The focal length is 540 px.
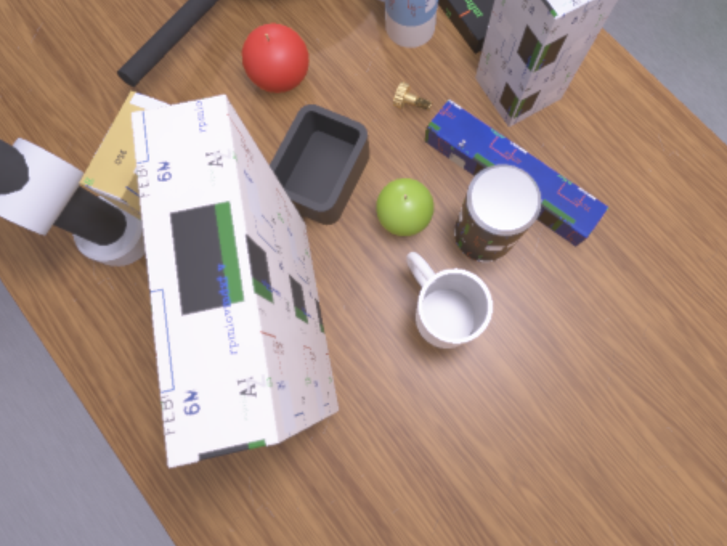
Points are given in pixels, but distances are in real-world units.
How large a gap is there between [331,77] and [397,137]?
10.9 cm

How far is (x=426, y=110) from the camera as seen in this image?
603 mm

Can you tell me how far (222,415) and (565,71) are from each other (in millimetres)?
466

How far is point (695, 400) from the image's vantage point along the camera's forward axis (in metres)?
0.535

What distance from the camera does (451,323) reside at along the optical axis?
1.847 ft

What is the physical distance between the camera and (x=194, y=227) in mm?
308

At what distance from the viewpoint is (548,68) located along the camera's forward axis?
50.0cm

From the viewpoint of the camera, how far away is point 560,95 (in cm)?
59.4

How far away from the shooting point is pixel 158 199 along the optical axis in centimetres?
31.2

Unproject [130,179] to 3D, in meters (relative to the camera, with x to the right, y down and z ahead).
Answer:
(-0.175, -0.072, 0.416)

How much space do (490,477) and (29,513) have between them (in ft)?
4.470

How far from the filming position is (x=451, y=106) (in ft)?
1.877

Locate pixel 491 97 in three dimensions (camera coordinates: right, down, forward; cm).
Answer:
(14.9, -20.3, 60.2)

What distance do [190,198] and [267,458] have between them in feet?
1.091

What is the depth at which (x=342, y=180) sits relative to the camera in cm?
55.0

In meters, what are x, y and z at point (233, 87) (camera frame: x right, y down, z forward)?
(-0.152, -0.220, 0.636)

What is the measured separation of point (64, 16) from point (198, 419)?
0.613 metres
